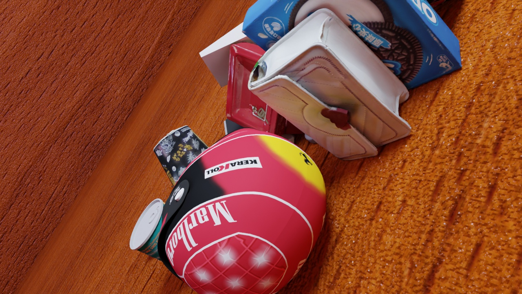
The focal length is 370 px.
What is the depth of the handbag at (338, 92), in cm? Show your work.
Opposite edges: (291, 29), (400, 139)
Physical size ≈ 21.2 cm
Apparent size = √((400 - 291)² + (139 - 29)²) = 155 px
Depth = focal length · physical size / apparent size = 370 · 21.2 / 155 = 50.6 cm
